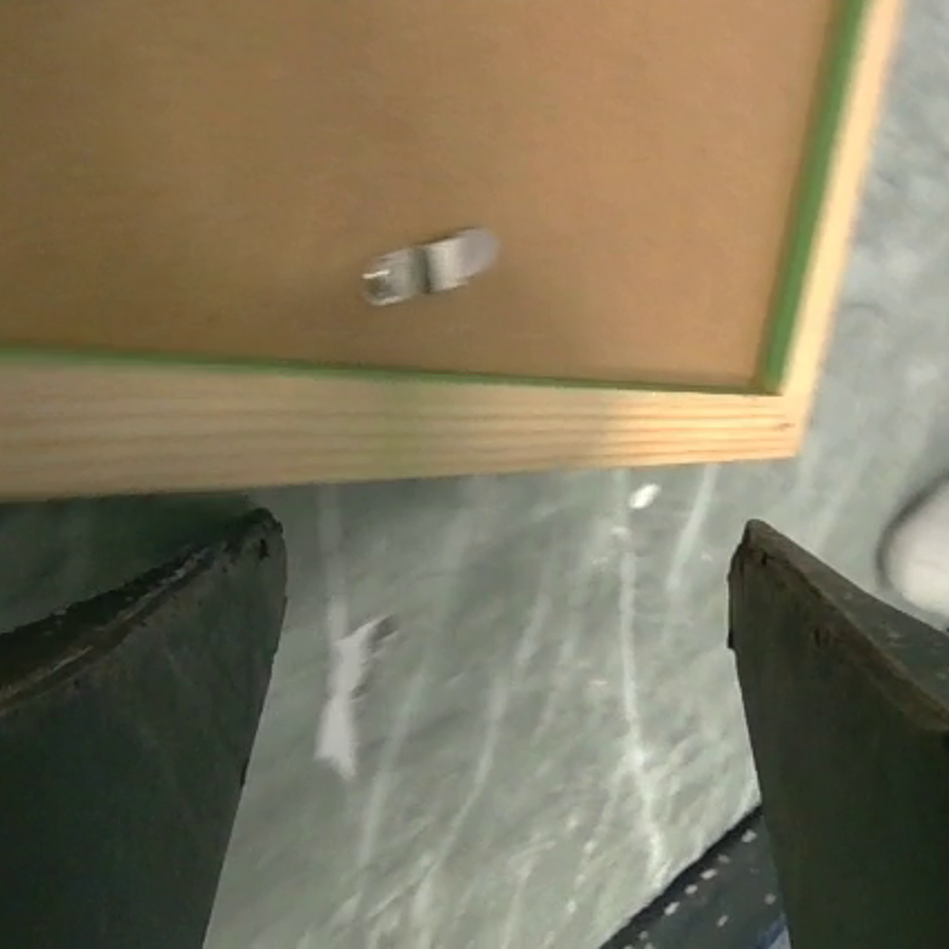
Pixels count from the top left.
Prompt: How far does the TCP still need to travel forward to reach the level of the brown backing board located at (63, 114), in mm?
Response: 11

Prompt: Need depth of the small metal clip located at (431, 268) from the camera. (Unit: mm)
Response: 147

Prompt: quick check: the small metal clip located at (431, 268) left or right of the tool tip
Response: left

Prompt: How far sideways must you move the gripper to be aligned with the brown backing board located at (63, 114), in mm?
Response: left by 47

